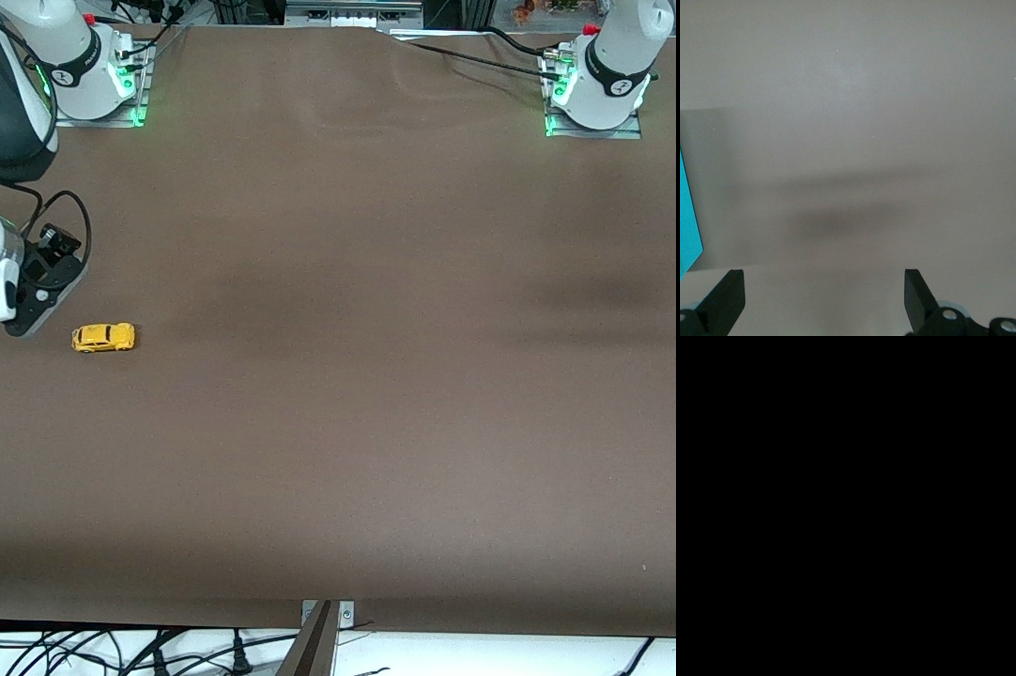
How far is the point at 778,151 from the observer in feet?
1.759

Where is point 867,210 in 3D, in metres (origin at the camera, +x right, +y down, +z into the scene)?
(0.040, 0.089, 0.563)

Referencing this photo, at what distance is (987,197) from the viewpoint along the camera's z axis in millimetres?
563

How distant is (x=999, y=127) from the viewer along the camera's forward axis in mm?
537

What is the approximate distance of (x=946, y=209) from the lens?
0.566 m

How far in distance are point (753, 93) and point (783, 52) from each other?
0.095 meters

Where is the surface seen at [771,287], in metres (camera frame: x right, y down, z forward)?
(-0.170, 0.265, 0.592)

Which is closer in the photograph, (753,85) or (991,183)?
(753,85)

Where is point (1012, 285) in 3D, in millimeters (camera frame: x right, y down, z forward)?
(366, 262, 602)

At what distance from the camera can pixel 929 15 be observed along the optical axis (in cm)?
49.6

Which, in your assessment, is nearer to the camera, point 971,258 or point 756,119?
point 756,119

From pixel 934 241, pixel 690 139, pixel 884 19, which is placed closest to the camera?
pixel 884 19

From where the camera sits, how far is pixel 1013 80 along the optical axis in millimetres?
520

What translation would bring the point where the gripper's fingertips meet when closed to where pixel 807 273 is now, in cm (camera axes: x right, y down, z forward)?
(-7.4, 16.8, 42.4)

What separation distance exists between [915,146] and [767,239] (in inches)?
14.27

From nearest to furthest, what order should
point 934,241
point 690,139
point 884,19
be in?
point 884,19, point 690,139, point 934,241

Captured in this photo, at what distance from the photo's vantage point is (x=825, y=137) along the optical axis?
1.748 ft

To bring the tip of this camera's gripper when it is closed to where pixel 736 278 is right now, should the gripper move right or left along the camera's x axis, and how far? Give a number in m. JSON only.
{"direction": "left", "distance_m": 0.044}

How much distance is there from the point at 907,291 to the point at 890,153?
41.2cm

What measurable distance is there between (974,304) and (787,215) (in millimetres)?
463

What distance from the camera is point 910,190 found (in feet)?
1.825

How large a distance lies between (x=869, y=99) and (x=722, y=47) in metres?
0.289

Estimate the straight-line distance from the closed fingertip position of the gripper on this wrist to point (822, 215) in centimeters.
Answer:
40.3

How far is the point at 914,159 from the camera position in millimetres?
545

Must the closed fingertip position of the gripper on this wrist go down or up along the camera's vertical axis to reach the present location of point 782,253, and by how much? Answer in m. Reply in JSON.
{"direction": "down", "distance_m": 0.119}

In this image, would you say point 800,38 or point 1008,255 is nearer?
point 800,38

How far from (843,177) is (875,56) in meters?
0.239
